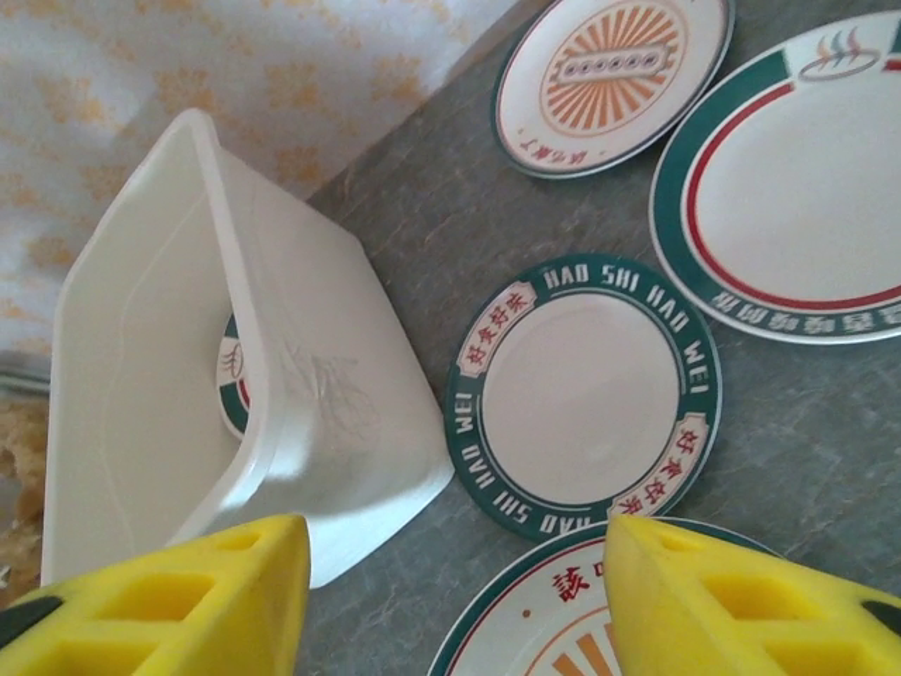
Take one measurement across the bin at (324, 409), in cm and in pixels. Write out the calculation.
Actual size ≈ 29.4 cm
Edges: (54, 345), (413, 351)
Size in pixels = √((413 − 54)² + (351 − 345)²) = 359 px
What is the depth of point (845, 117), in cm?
29.1
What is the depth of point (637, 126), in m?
0.367
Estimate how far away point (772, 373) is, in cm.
28.4
